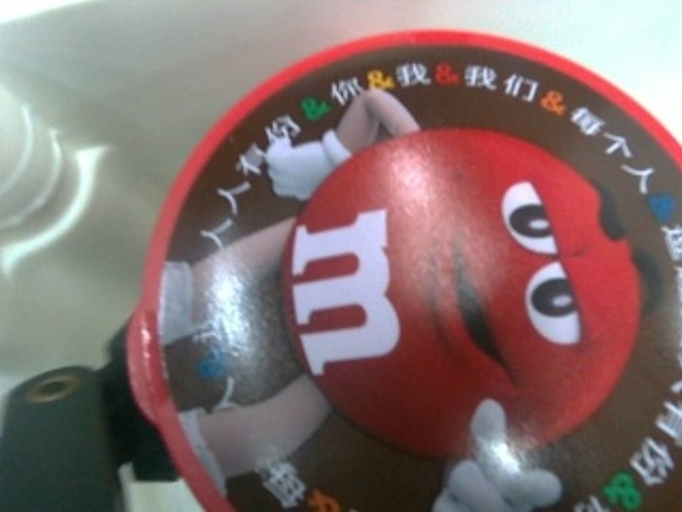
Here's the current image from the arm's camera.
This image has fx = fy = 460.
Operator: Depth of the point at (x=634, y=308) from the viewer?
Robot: The camera is separated from the point at (x=634, y=308) by 4.1 centimeters.
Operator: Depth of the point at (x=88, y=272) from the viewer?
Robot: The camera is separated from the point at (x=88, y=272) by 7.9 centimeters.
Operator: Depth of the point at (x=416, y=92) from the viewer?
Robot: The camera is separated from the point at (x=416, y=92) by 4.9 centimeters.
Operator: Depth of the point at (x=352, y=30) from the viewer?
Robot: The camera is separated from the point at (x=352, y=30) by 6.7 centimeters.
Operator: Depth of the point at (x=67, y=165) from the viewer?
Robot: The camera is separated from the point at (x=67, y=165) by 6.9 centimeters.
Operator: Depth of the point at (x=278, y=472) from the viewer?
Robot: The camera is separated from the point at (x=278, y=472) by 4.0 centimeters.
